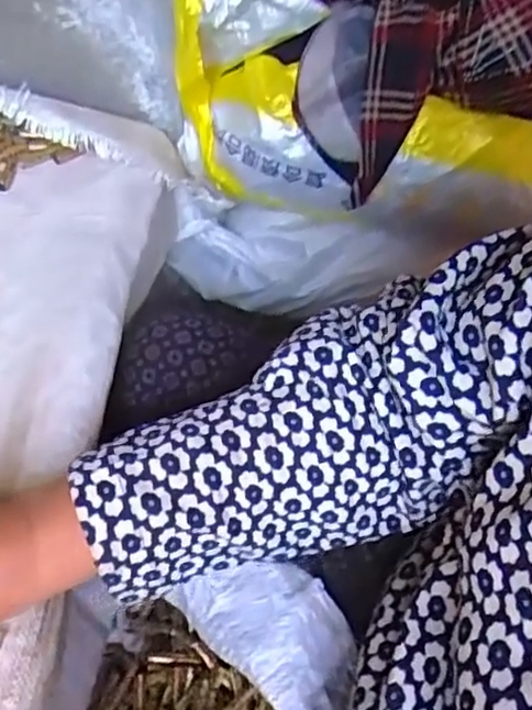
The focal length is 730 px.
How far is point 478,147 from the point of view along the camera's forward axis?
1.915 feet

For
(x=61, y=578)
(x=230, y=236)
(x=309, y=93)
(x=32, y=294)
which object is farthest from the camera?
(x=230, y=236)

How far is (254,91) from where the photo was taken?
60.0 cm

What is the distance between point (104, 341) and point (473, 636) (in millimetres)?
280

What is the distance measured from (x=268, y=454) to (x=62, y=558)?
11.0cm

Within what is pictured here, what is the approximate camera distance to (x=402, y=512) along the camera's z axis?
399 millimetres

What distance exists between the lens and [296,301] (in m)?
0.710

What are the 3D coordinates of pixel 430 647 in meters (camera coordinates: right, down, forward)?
(0.077, 0.137, 0.342)

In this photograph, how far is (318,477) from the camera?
14.45 inches

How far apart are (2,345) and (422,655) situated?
311 millimetres

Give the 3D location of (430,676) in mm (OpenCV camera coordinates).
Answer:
(76, 149, 338)

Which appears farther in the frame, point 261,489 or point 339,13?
point 339,13

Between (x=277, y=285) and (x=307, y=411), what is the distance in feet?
1.136

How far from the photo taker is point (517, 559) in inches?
11.38

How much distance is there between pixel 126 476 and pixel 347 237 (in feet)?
1.256

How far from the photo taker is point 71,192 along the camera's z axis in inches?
21.55

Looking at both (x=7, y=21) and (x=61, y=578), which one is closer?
(x=61, y=578)

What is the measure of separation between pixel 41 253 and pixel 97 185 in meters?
0.075

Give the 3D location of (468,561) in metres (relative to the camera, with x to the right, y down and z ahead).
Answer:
(0.088, 0.089, 0.317)

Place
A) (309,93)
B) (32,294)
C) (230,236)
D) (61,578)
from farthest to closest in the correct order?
(230,236), (309,93), (32,294), (61,578)

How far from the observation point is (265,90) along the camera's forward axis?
59.4cm

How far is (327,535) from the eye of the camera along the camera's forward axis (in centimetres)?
39.5
